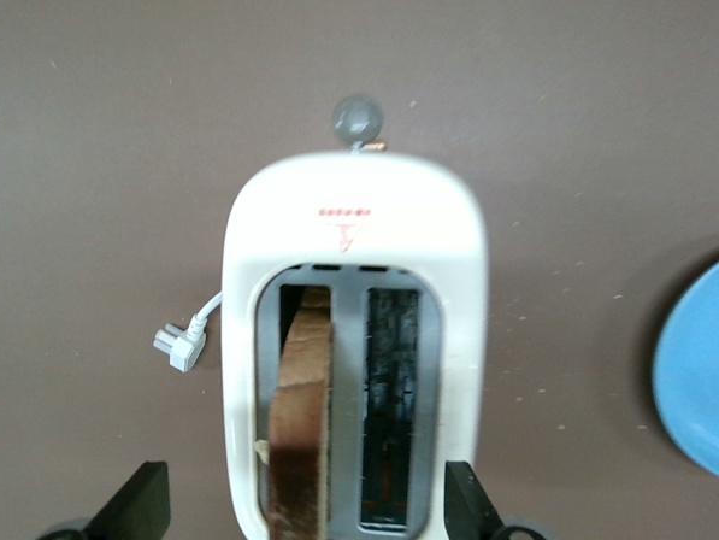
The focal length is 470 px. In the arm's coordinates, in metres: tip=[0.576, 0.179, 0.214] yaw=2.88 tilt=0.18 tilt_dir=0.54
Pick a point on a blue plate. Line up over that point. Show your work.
Blue plate: pixel (688, 346)
Going straight down, the gripper lands at: (308, 471)
Error right in the picture ≈ 0.247 m
Error up in the picture ≈ -0.023 m, ignoring height (the point only appears above the landing spot because of the viewpoint)
Picture right, in the arm's axes = (cos(yaw), sin(yaw)) = (cos(2.88), sin(2.88)) = (-0.966, 0.259)
Picture up, in the arm's axes = (-sin(yaw), cos(yaw)) = (-0.259, -0.966)
Move = error right × picture right + error up × picture up = 0.247 × (-0.966, 0.259) + (-0.023) × (-0.259, -0.966) = (-0.233, 0.086) m
Goal = tip + move = (0.576, 0.179) + (-0.233, 0.086) = (0.343, 0.265) m
Distance to move = √((-0.233)² + 0.086²) = 0.248 m
Already lined up (within 0.02 m)? 0.248 ≥ 0.02, so no
